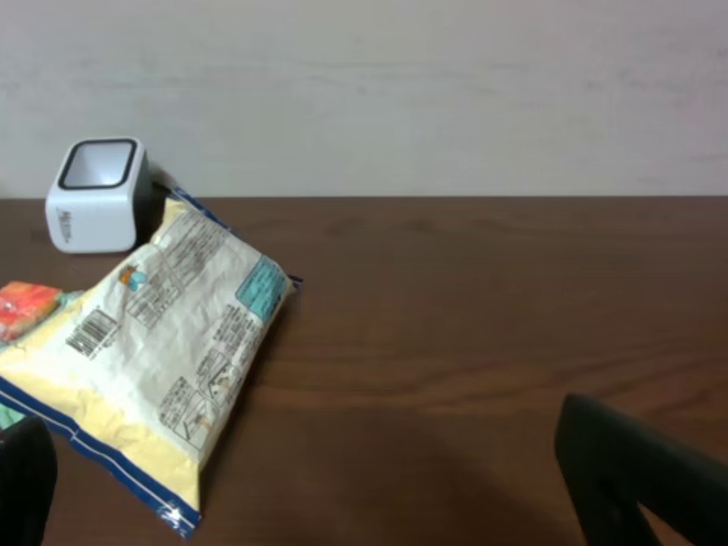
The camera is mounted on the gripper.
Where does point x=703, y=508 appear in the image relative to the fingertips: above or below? below
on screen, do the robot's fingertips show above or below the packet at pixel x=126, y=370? below
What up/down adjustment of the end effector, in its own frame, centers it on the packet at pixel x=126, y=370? down: 83 millimetres
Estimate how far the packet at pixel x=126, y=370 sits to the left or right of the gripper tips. left: 87 millimetres
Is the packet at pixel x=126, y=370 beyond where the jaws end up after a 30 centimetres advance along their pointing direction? no
